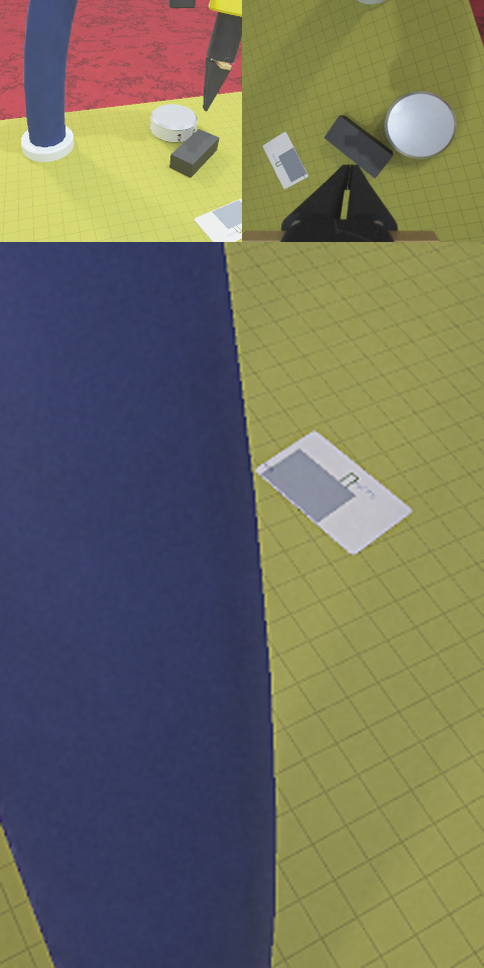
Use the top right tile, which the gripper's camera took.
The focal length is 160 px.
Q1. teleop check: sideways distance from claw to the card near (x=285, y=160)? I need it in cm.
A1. 11.9 centimeters to the left

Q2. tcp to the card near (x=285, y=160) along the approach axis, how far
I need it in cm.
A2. ~11.1 centimeters

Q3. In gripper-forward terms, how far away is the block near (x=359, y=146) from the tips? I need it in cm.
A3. ~6.5 centimeters

